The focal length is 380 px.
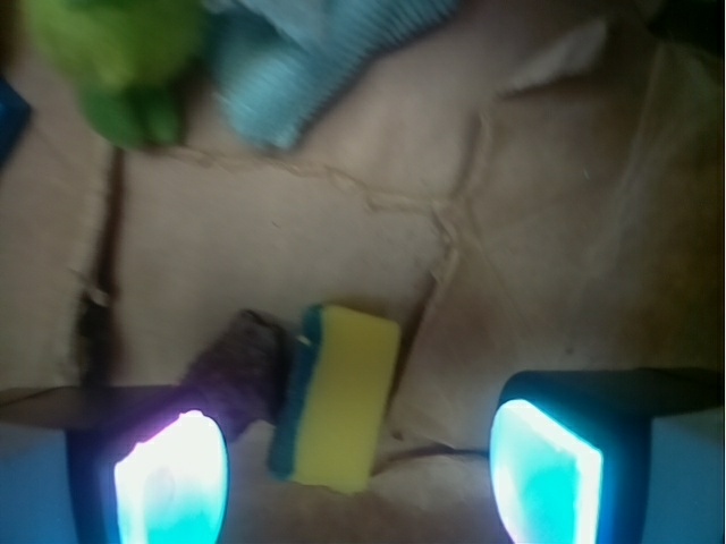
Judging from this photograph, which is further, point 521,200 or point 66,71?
point 521,200

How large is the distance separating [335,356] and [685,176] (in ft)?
0.363

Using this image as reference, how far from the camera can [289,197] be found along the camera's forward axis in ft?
0.368

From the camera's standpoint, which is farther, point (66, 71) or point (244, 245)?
point (244, 245)

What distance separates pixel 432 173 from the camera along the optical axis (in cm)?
11.0

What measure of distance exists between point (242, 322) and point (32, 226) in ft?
0.226

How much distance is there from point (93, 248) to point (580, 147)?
141 millimetres

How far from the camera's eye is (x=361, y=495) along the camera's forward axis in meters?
0.131

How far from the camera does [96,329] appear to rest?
11.2cm

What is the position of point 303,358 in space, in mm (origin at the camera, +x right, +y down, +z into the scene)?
(-11, 22, 100)

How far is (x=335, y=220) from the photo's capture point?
4.51 inches

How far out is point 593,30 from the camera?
75 millimetres

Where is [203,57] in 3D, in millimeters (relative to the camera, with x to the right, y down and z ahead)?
(-36, -56, 92)

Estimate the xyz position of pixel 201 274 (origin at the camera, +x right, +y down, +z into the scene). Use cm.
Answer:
(-4.5, 0.0, 11.5)

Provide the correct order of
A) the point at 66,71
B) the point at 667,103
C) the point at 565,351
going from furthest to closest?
the point at 565,351, the point at 667,103, the point at 66,71

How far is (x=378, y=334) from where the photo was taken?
10.3 centimetres

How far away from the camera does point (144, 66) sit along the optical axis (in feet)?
0.238

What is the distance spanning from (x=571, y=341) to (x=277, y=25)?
0.410ft

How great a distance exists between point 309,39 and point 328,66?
0.011 meters

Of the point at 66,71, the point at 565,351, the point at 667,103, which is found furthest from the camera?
the point at 565,351

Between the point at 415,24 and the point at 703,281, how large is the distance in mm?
109

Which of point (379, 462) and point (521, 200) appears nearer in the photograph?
point (521, 200)

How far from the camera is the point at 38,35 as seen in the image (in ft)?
0.209
